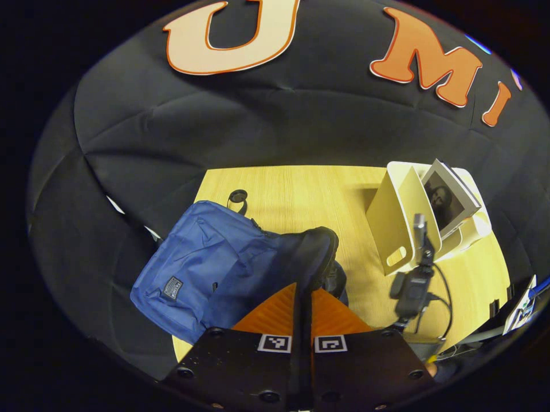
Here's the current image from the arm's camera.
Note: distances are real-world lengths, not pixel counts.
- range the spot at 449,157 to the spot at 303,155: 62.3 cm
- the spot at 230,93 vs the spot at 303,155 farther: the spot at 303,155
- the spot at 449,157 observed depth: 46.7 cm
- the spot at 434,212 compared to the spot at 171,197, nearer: the spot at 434,212
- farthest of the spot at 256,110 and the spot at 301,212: the spot at 301,212
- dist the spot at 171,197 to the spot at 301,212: 49.4 cm
